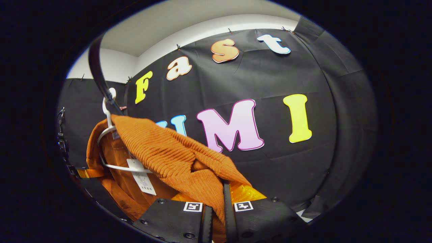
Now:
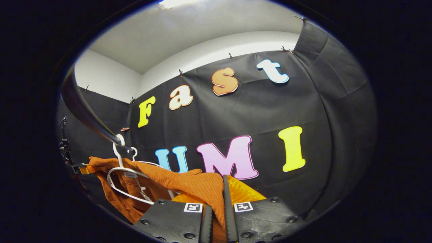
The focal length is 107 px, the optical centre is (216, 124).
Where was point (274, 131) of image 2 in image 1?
[278, 97]
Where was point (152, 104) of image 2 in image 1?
[149, 79]
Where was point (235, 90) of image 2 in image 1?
[235, 58]
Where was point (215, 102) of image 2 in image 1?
[215, 69]
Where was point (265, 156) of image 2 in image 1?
[270, 123]
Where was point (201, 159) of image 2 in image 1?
[201, 127]
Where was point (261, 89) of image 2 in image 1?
[263, 58]
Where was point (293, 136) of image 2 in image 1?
[298, 104]
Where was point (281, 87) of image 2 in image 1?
[283, 58]
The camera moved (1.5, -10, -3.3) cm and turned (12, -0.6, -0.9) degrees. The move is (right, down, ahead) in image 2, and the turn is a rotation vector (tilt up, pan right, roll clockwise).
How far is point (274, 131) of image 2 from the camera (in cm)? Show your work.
Match in image 1: (278, 97)
Lens distortion: too large to triangulate
Depth by eye: about 54.6 cm
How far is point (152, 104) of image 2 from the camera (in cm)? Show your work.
Match in image 1: (149, 79)
Lens distortion: too large to triangulate
Depth by eye: about 89.2 cm
